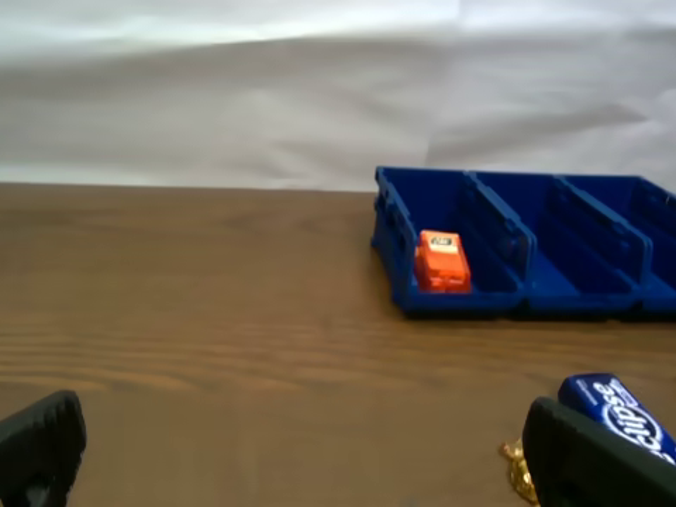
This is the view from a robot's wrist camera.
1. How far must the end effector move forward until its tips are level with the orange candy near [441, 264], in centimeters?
28.4
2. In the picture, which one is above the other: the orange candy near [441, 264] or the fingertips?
the orange candy near [441, 264]
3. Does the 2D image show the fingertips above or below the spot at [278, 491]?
above
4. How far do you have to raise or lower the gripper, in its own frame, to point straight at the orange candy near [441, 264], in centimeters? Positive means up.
-10.8
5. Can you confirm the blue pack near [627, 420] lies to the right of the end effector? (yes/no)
yes
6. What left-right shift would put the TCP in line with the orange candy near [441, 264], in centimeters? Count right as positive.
10.8
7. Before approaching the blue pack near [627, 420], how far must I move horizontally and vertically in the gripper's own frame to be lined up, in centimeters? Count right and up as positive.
(19.8, -14.4)
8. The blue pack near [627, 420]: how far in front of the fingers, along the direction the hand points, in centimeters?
14.8
